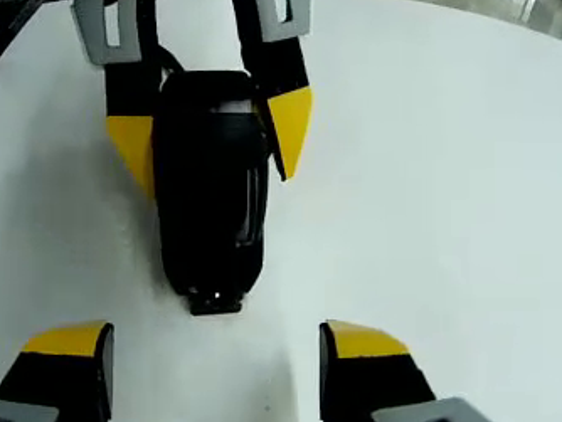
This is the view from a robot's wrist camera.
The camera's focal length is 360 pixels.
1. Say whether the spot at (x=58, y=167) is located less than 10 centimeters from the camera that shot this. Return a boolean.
False
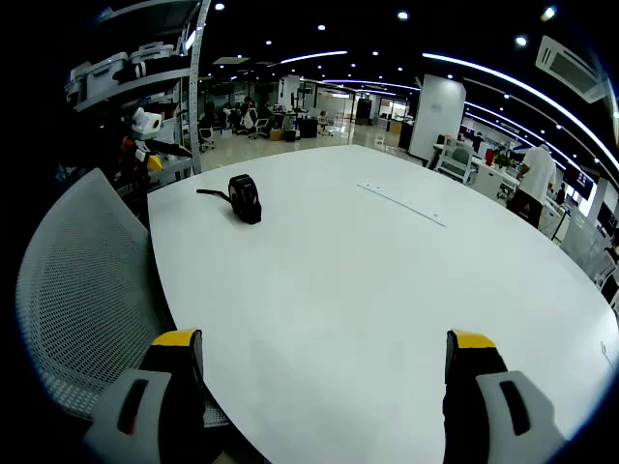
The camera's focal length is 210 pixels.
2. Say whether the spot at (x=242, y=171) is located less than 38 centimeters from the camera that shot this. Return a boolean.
False
